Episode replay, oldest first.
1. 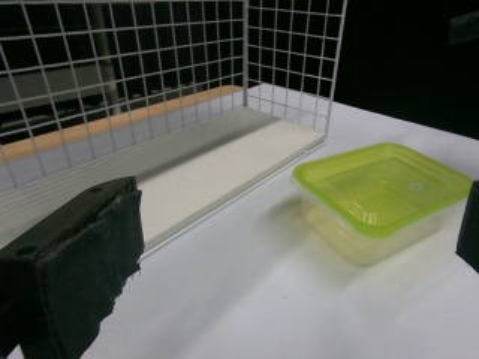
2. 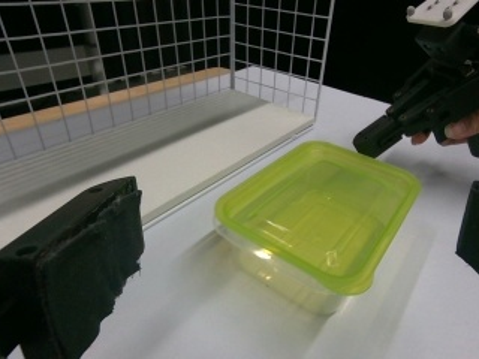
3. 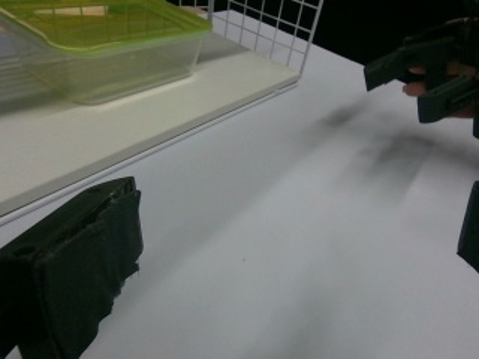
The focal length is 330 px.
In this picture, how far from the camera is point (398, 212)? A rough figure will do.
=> 25 cm.
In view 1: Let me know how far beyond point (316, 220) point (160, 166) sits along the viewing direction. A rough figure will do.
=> 7 cm.
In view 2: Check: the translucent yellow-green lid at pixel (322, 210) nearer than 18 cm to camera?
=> No.
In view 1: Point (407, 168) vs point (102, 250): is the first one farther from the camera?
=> Yes.
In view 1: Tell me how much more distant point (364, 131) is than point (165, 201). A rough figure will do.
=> 18 cm.
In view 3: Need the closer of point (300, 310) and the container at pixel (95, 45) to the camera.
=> Point (300, 310).
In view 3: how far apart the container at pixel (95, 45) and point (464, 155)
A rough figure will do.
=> 38 cm.
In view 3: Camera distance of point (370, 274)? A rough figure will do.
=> 20 cm.
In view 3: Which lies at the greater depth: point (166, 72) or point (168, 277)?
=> Point (166, 72).
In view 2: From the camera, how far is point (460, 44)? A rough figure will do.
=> 24 cm.
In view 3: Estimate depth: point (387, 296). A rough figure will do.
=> 19 cm.
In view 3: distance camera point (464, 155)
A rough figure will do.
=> 35 cm.
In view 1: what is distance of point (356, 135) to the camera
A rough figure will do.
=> 48 cm.
